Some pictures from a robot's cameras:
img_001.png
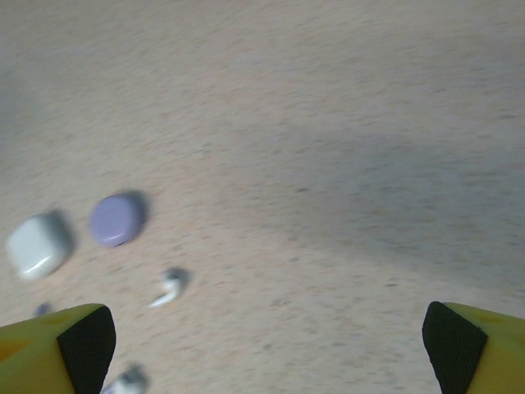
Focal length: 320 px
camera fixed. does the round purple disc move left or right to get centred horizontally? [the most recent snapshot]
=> right
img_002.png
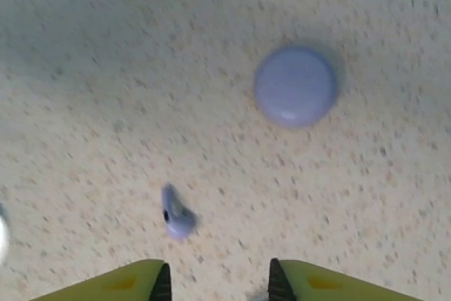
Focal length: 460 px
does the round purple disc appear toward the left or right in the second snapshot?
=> right
